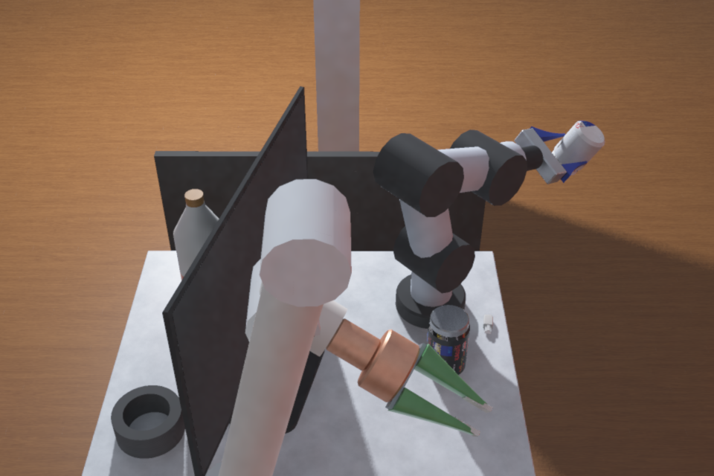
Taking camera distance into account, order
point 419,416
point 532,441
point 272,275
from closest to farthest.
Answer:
point 272,275 → point 419,416 → point 532,441

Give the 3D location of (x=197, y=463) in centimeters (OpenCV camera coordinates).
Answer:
(-22.7, 32.1, 120.5)

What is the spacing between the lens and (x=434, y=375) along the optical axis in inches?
40.86

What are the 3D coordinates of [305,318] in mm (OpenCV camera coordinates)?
(-54, 84, 886)

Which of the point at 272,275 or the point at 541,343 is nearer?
the point at 272,275

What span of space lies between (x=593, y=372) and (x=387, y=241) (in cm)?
88.8

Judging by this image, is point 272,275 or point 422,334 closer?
point 272,275

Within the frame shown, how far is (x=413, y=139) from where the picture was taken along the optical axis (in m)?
1.399

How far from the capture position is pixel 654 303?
2.735 m

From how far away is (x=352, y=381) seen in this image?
149.5cm

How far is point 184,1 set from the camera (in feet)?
14.840

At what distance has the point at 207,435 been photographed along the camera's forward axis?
1226 millimetres

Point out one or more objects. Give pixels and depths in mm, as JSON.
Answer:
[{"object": "plug", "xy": [488, 323], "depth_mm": 1588}, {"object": "jar", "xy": [579, 144], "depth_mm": 1680}]

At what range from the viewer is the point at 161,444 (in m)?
1.359

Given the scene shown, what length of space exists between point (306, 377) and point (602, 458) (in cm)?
113.6

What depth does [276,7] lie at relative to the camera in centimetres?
446.8

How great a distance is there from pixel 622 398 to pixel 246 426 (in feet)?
5.599

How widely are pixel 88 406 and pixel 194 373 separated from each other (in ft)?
4.640
